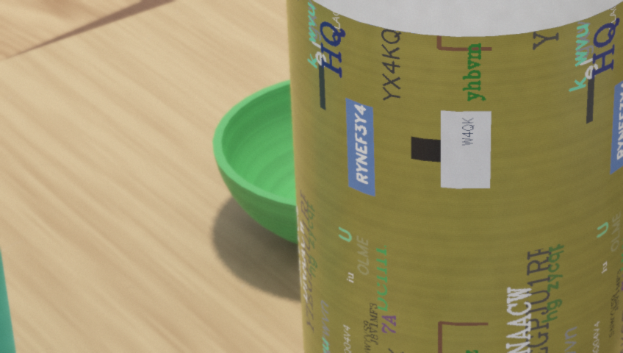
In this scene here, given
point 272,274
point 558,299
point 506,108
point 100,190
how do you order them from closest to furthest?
point 506,108 → point 558,299 → point 272,274 → point 100,190

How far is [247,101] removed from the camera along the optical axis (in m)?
0.647

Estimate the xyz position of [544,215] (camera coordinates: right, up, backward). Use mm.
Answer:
(55, -9, -444)

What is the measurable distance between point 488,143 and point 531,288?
0.043 m

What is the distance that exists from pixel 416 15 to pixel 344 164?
0.158 feet

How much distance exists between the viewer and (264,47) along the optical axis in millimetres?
748

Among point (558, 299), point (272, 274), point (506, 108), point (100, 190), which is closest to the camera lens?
point (506, 108)

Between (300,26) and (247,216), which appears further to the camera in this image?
(247,216)

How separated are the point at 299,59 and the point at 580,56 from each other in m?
0.068

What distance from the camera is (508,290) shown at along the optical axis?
1.487 ft

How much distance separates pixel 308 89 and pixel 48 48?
1.054 ft

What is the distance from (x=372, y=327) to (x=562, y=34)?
0.093 metres

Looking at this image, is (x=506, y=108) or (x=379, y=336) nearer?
(x=506, y=108)

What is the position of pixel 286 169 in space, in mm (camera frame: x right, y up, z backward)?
(-9, 2, -654)

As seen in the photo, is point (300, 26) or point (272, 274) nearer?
point (300, 26)

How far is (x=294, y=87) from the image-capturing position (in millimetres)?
461

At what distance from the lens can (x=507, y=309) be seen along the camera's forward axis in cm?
45.6

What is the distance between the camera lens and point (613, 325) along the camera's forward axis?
1.572 feet

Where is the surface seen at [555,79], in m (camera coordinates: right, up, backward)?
(0.055, 0.022, -0.426)

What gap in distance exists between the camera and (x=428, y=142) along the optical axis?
43.3cm

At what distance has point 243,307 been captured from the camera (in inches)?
23.60

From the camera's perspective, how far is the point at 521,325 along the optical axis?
0.459m
